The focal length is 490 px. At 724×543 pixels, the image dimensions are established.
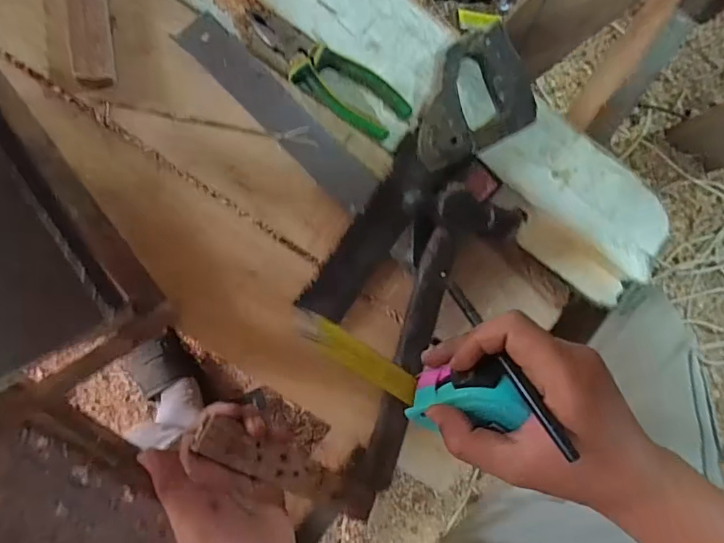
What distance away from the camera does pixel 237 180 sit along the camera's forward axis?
1.448ft

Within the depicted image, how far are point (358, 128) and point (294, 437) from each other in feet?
0.920

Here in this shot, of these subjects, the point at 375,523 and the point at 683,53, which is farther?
the point at 683,53

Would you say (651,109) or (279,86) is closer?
(279,86)

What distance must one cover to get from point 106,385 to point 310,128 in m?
0.699

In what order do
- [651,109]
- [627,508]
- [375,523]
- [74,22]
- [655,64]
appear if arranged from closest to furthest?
[627,508], [74,22], [655,64], [375,523], [651,109]

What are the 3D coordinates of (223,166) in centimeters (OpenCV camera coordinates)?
(-12.6, -9.5, 44.1)

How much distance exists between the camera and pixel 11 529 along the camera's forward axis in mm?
401

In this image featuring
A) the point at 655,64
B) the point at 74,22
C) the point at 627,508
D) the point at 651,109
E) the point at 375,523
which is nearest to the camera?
the point at 627,508

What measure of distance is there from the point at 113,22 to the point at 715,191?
3.855 feet

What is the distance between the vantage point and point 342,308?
451mm

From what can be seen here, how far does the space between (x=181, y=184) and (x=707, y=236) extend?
1127 millimetres

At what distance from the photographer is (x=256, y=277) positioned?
44.1cm

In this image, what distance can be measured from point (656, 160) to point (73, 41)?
42.69 inches

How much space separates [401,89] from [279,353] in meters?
0.273

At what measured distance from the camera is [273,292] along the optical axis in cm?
44.4

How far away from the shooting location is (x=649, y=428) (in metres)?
0.452

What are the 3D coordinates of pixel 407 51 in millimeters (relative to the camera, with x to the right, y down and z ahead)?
(43, -210, 463)

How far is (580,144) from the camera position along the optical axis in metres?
0.484

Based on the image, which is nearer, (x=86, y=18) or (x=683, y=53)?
(x=86, y=18)

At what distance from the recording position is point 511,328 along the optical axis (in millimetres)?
278

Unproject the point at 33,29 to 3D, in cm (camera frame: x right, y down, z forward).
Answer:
(-28.3, -20.9, 42.1)

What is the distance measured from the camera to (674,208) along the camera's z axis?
3.534 ft
